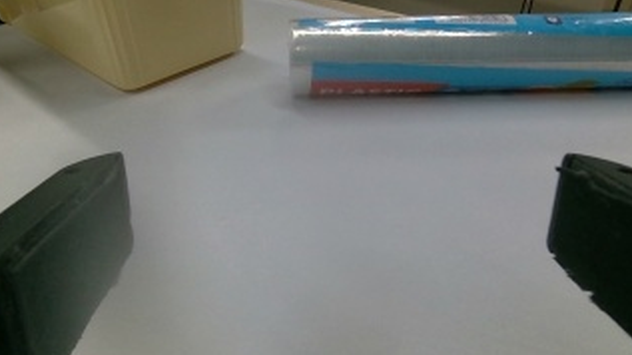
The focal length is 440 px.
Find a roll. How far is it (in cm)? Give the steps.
Pixel: (405, 54)
Opposite edges: (493, 14), (495, 88)
Size in pixels = √((495 − 493)² + (88 − 14)²) = 74 px
Actual size ≈ 5.6 cm
Depth = focal length × actual size / size in pixels = 440 × 5.6 / 74 = 33.3 cm
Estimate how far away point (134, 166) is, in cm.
27.5
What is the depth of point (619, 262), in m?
0.069
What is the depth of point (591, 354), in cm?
16.4
